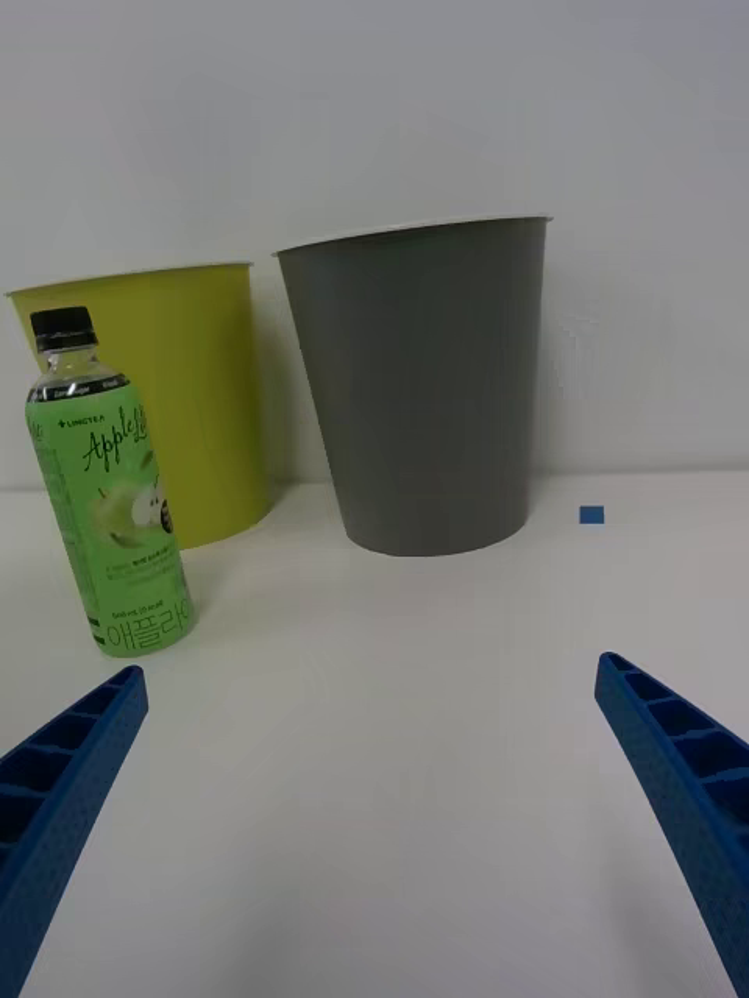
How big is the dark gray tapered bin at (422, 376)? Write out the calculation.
Physical size ≈ 22.8 cm
Edge pixels: (411, 227), (447, 553)
Apparent size = √((447 − 411)² + (553 − 227)²) = 328 px
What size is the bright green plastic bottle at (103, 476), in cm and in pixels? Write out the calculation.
Physical size ≈ 20.5 cm
Edge pixels: (53, 310), (156, 649)
Apparent size = √((156 − 53)² + (649 − 310)²) = 354 px
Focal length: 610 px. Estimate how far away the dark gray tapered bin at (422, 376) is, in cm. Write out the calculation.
Depth = focal length × physical size / apparent size = 610 × 22.8 / 328 = 42.4 cm
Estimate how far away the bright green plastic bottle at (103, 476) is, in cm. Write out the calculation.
Depth = focal length × physical size / apparent size = 610 × 20.5 / 354 = 35.3 cm
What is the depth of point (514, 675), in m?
0.319
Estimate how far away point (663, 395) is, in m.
0.556
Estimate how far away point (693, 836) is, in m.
0.098
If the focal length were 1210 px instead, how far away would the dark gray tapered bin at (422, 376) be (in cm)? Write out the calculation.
Depth = focal length × physical size / apparent size = 1210 × 22.8 / 328 = 84.1 cm
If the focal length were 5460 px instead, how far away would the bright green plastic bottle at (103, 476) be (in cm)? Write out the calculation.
Depth = focal length × physical size / apparent size = 5460 × 20.5 / 354 = 316.2 cm
